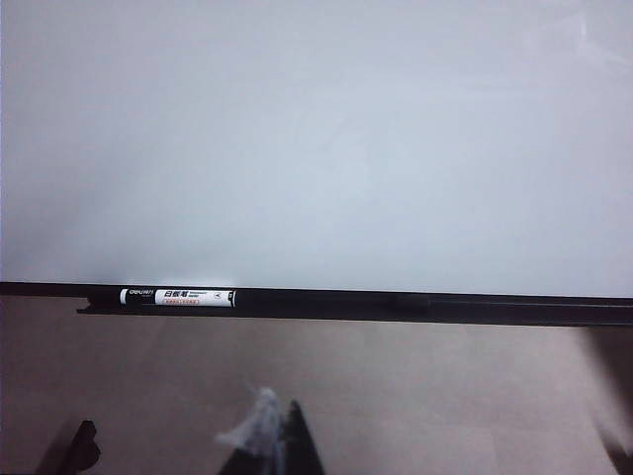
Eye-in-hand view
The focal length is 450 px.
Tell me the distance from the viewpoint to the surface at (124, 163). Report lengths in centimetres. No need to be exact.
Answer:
Around 38 centimetres
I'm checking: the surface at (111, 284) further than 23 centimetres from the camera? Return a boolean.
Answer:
True
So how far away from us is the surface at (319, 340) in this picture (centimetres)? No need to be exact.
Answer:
Around 137 centimetres
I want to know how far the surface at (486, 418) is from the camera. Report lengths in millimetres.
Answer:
Around 1141 millimetres
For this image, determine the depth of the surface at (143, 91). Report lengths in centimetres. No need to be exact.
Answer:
Around 34 centimetres
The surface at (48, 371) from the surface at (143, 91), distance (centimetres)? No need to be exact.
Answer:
Around 125 centimetres
